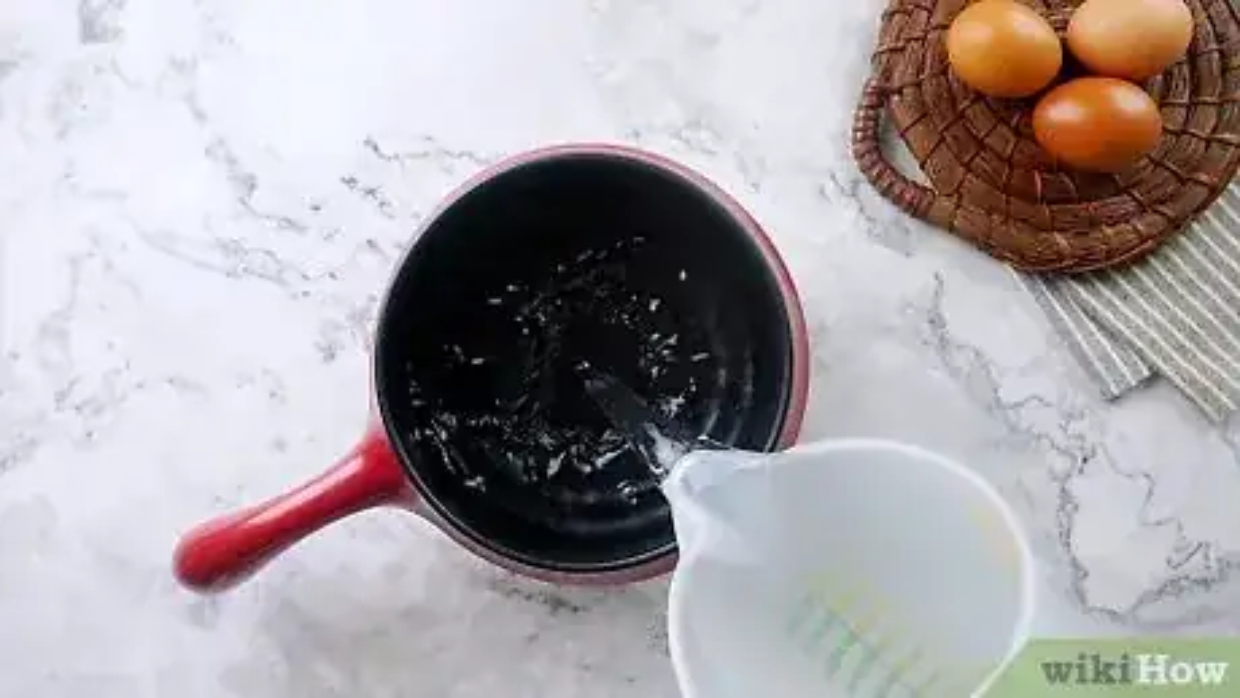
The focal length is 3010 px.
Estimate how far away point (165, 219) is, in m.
1.39
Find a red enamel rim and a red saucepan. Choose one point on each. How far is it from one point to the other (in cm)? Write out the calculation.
Red enamel rim: at (793, 359), depth ≈ 129.1 cm
Red saucepan: at (521, 357), depth ≈ 135.9 cm
Gap across the image ≈ 11.9 cm
Depth gap = 135.9 − 129.1 = 6.8 cm
Straight-line distance = √(gap across the image² + depth gap²) = √(11.9² + 6.8²) = 13.7 cm
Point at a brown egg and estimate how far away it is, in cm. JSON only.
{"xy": [1098, 125], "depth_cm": 132.7}
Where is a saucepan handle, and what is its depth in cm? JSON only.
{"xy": [289, 518], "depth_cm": 125.7}
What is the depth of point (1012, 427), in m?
1.36
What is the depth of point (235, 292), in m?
1.38
